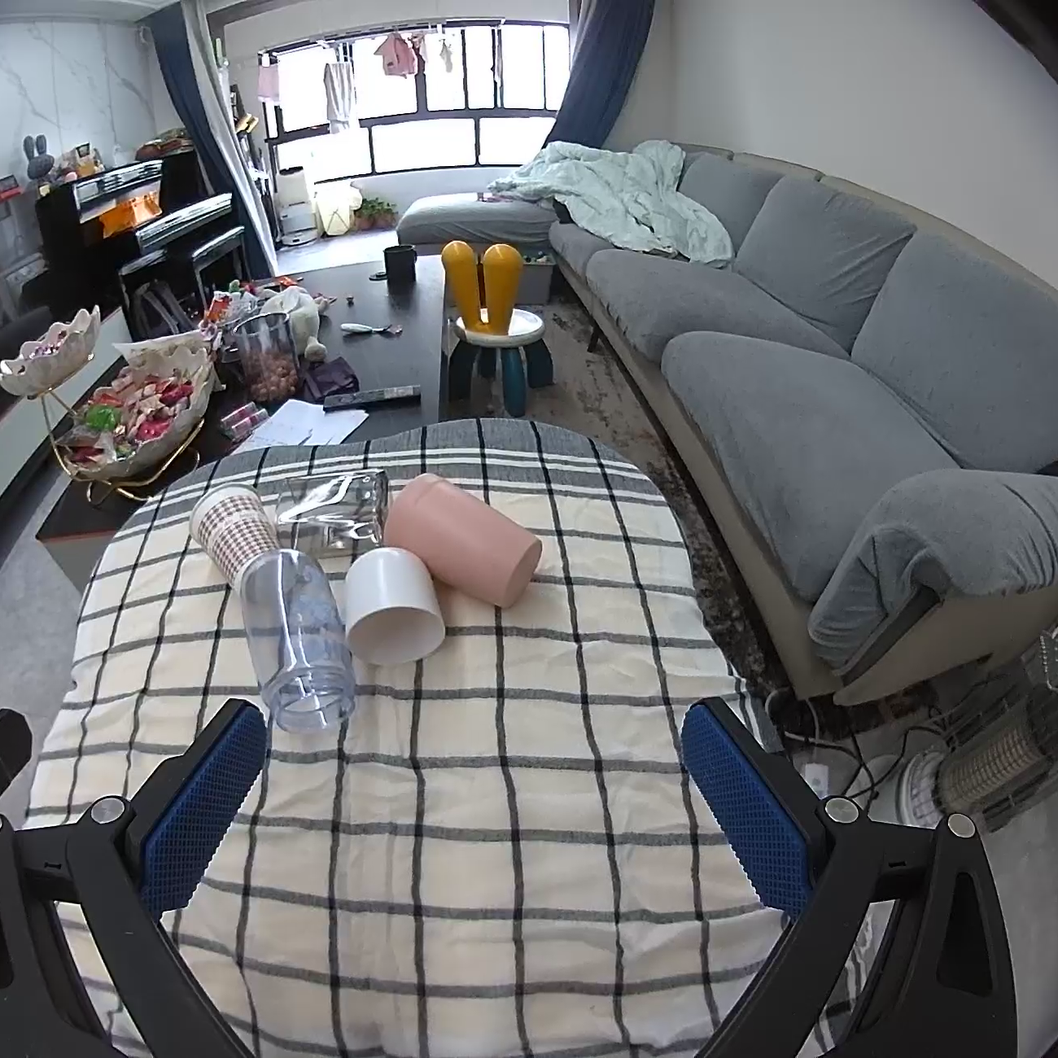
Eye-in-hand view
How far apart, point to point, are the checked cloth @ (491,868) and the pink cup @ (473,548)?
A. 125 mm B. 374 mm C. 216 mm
C.
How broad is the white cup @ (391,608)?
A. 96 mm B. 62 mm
B.
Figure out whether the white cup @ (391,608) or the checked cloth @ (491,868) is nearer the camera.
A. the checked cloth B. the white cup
A.
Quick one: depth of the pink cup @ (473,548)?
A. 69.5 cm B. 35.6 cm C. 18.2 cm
B.
